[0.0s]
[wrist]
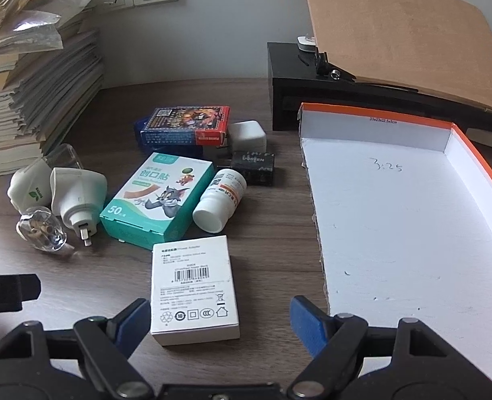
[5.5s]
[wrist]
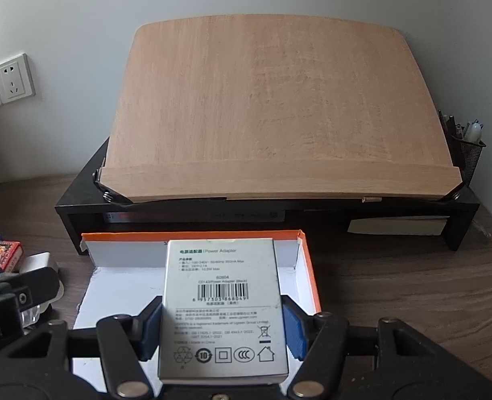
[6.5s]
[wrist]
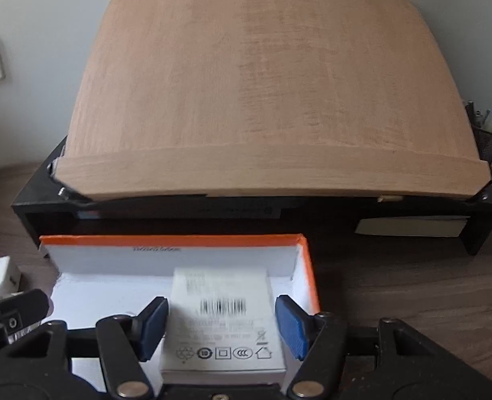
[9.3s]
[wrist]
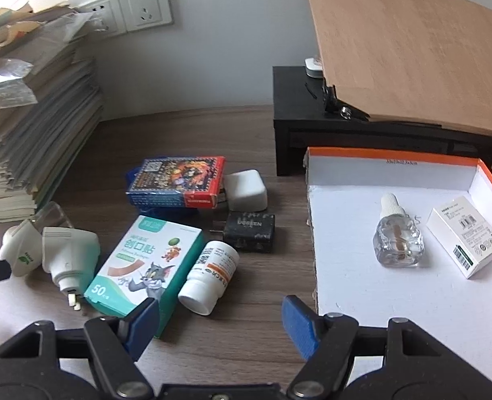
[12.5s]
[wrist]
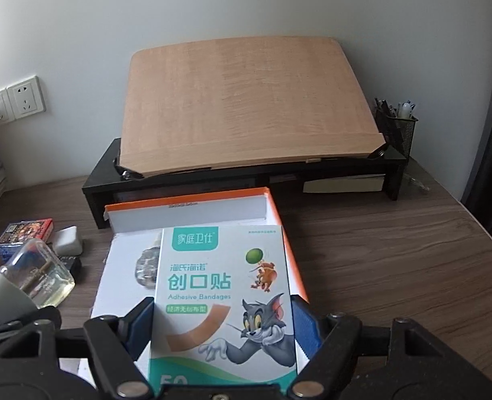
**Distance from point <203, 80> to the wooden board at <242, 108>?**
About 3.4 inches apart.

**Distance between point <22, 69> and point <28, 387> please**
They're about 26.0 inches apart.

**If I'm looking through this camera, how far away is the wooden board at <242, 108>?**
Depth: 16.9 inches.

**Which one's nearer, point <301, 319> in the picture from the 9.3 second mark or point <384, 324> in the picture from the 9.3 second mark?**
Closer: point <301, 319> in the picture from the 9.3 second mark

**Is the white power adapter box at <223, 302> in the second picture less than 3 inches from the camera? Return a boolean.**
False

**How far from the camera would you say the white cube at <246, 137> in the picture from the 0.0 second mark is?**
Maybe 13.1 inches.

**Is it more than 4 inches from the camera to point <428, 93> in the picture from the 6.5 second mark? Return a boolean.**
True

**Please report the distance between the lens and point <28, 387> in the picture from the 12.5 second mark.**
Looks like 1.6 inches.

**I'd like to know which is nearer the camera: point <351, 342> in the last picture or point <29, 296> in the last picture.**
Closer: point <351, 342> in the last picture

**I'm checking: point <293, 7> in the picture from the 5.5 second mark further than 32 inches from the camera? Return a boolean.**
False

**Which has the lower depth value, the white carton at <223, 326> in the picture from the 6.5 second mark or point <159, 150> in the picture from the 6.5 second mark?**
Should be the white carton at <223, 326> in the picture from the 6.5 second mark.

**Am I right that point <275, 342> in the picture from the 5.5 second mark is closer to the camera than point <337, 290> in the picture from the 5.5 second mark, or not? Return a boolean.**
True

